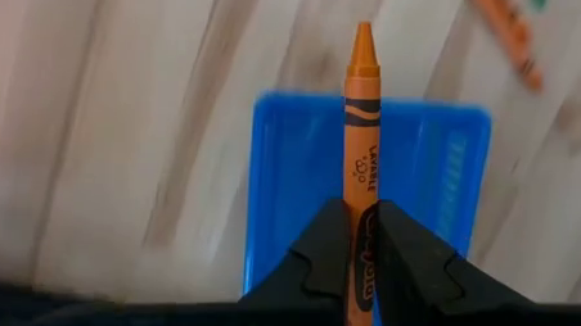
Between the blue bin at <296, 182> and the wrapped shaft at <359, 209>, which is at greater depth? The blue bin.
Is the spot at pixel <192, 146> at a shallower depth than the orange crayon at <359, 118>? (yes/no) No.
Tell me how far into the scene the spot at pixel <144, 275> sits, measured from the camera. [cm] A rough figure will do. 27 cm.
